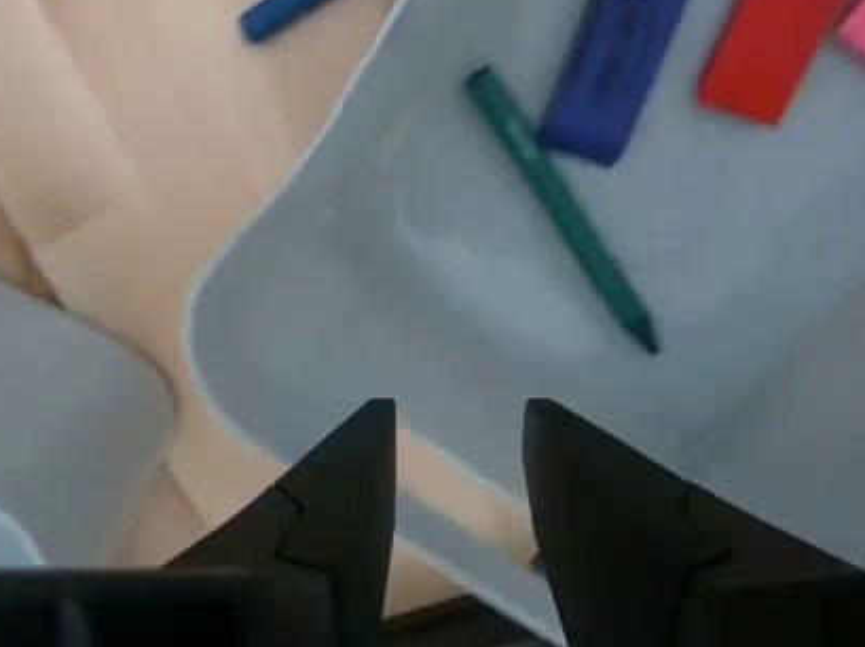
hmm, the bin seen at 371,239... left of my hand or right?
left
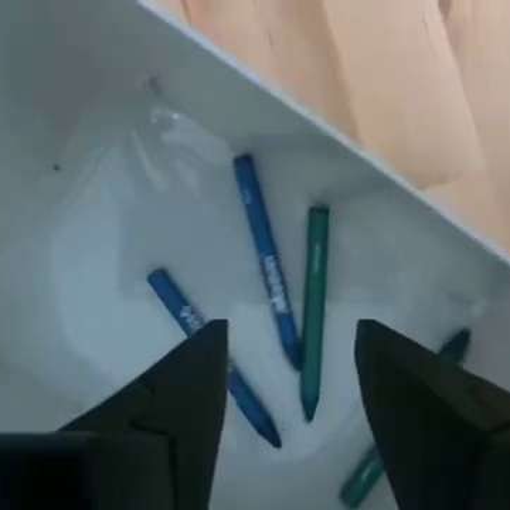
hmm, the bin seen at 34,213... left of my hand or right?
left
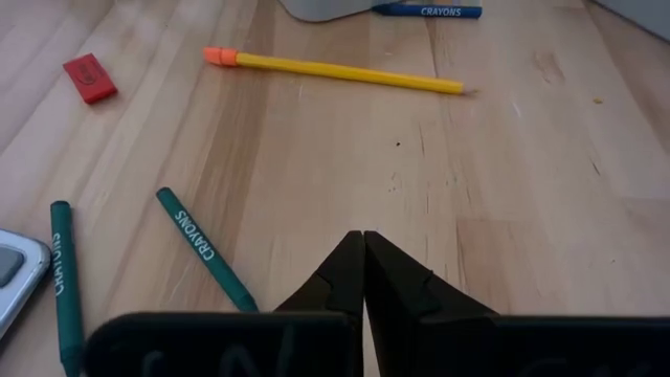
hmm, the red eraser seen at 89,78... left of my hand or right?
left
